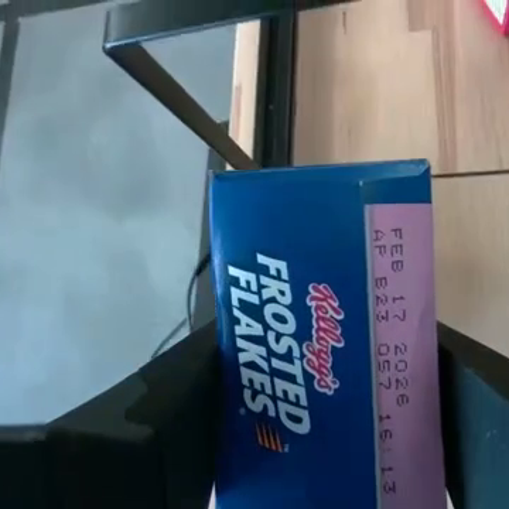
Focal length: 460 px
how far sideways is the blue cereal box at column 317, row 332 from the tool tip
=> 5 mm left
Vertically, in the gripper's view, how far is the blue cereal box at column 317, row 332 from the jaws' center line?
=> 16 mm up
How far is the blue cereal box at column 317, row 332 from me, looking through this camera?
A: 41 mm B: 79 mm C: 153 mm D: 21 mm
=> B
